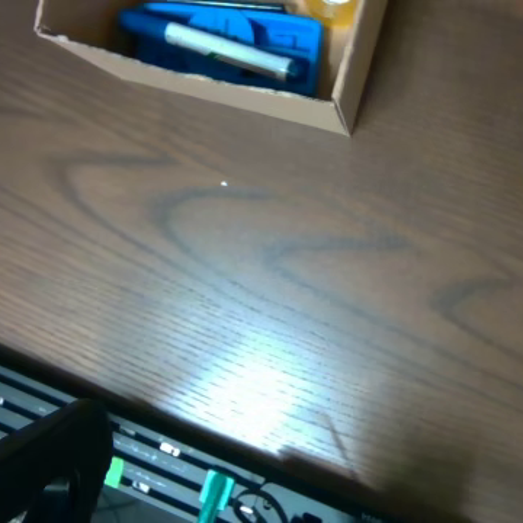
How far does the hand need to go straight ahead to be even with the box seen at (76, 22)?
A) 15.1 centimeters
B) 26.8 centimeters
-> B) 26.8 centimeters
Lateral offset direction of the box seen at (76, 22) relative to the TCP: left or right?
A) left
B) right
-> A) left
